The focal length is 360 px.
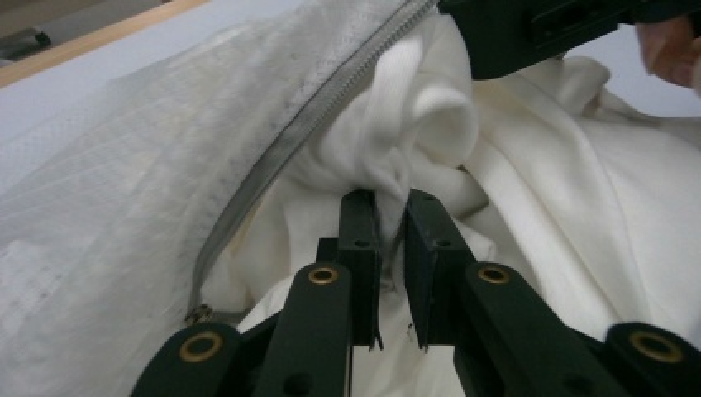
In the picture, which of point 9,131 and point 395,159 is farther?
point 9,131

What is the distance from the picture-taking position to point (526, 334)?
0.056 metres

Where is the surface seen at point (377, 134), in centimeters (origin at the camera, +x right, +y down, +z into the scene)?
(0.7, -1.5, 8.7)

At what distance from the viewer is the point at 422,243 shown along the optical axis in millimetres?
81

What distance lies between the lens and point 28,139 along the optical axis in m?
0.249

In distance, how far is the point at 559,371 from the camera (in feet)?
0.161

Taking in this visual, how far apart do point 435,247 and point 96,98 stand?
30.3 centimetres

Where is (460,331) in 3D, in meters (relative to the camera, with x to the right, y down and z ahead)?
(0.023, 0.027, 0.073)

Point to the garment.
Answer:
(531,189)

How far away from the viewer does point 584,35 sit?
123 mm

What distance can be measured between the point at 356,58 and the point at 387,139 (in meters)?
0.021

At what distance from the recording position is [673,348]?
0.055 m

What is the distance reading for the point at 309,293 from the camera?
0.223 feet

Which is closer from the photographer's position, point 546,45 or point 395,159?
point 395,159

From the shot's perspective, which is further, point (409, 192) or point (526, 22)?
point (526, 22)

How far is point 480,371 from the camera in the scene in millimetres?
64

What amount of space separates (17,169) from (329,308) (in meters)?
0.271

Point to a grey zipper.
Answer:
[305,124]

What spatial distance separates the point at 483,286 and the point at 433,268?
11 millimetres
